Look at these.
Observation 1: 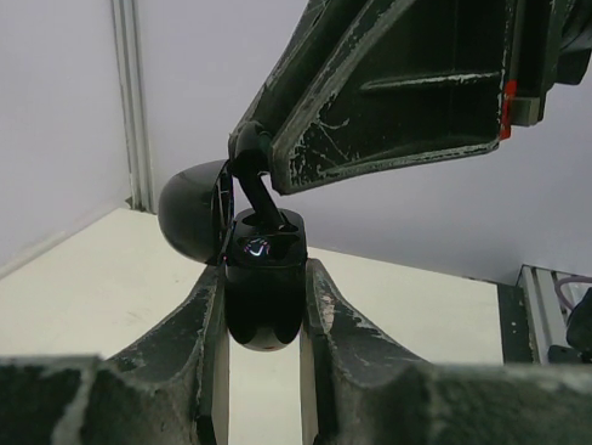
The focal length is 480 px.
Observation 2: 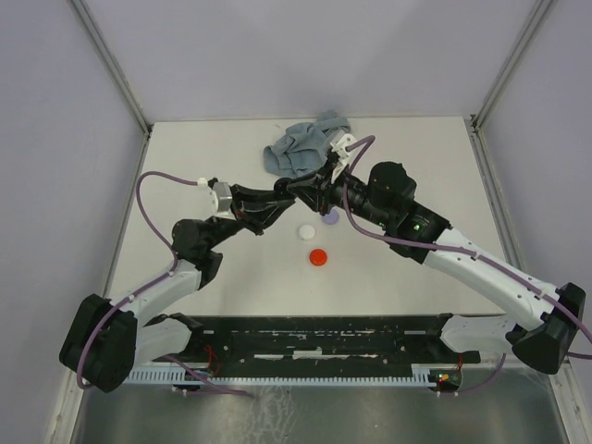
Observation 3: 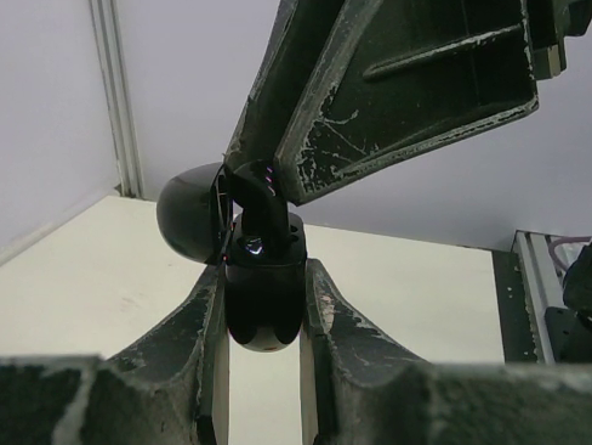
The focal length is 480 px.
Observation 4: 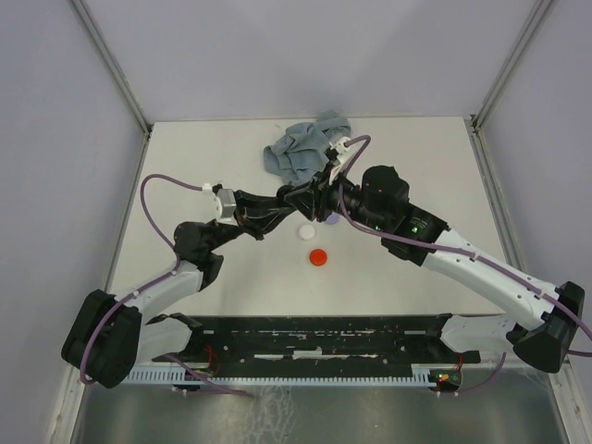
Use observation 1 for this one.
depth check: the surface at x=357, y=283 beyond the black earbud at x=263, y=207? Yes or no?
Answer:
yes
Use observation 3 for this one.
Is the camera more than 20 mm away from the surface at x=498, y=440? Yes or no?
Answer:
yes
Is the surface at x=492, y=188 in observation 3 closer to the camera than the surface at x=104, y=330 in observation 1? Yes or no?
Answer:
no
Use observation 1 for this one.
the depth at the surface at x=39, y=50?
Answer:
about 678 mm
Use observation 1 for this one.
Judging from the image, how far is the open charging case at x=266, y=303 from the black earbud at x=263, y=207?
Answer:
about 27 mm
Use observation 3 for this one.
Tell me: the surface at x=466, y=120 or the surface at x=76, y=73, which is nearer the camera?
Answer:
the surface at x=466, y=120
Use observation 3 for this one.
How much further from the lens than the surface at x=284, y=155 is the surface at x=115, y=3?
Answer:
about 691 mm
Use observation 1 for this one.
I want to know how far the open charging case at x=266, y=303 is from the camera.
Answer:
about 117 mm
